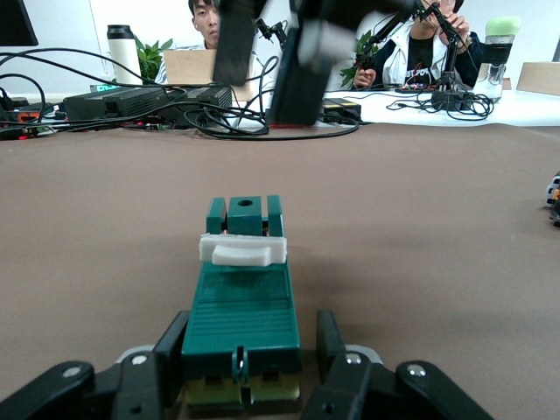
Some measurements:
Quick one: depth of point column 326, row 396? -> 8.9 centimetres
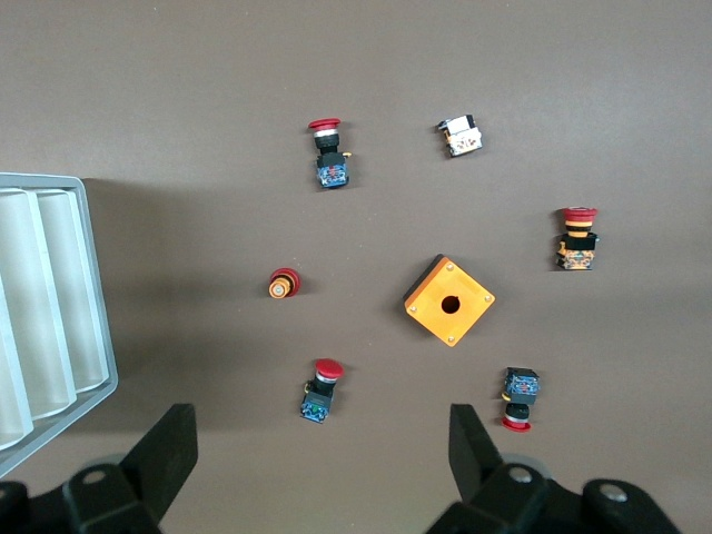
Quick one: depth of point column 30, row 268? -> 45.1 centimetres
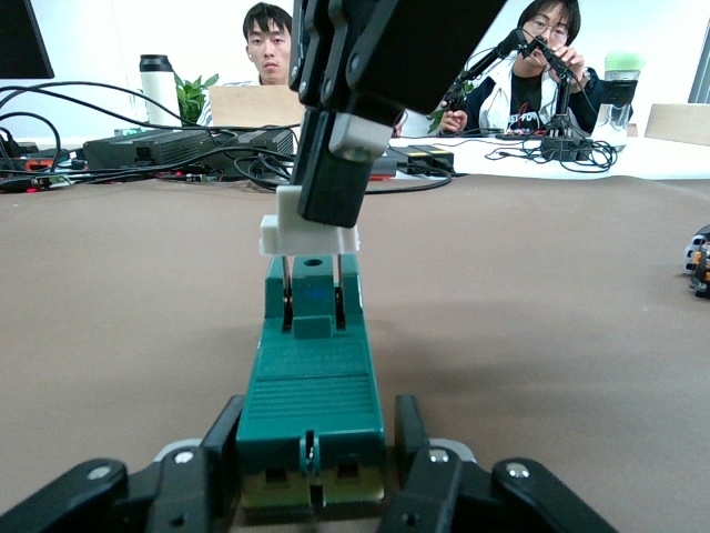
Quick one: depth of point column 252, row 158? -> 62.5 centimetres
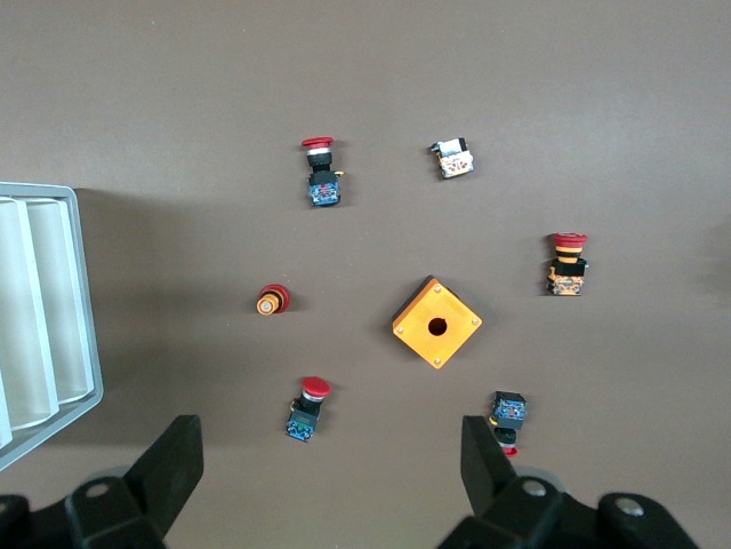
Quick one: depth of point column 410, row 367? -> 57.8 centimetres
